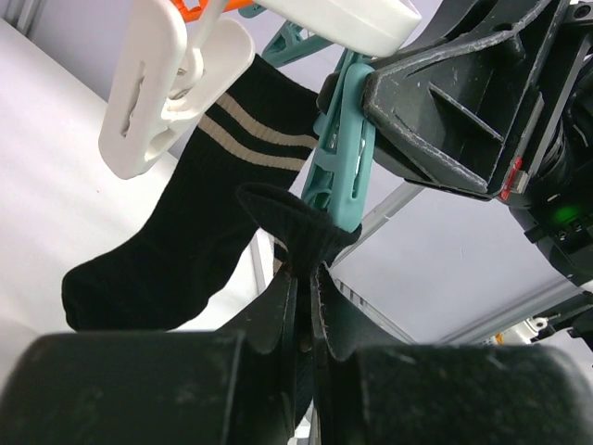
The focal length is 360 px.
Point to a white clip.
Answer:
[152, 103]

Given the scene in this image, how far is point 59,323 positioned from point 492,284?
0.728 m

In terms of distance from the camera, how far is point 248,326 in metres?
0.081

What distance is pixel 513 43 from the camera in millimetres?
150

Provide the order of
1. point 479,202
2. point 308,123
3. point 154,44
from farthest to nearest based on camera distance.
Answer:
point 479,202, point 308,123, point 154,44

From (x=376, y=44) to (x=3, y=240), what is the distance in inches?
16.97

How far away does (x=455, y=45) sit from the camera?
0.139 metres

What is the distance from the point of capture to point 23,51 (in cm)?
56.4

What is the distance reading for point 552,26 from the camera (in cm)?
15.6

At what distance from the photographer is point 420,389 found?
31mm

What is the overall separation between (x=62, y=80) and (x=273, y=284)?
2.141 feet

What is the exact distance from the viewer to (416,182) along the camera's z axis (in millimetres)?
170

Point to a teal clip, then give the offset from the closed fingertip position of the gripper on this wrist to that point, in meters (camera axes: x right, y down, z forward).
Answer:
[337,167], offset (0.011, -0.038, -0.027)

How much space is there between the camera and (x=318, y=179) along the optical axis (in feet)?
0.433

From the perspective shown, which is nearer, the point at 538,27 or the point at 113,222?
the point at 538,27

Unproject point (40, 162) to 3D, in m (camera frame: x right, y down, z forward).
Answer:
(-0.336, -0.078, 0.461)

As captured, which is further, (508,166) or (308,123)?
(308,123)

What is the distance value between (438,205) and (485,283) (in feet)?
0.679

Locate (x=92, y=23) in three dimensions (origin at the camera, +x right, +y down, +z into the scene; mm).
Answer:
(-348, -332, 596)
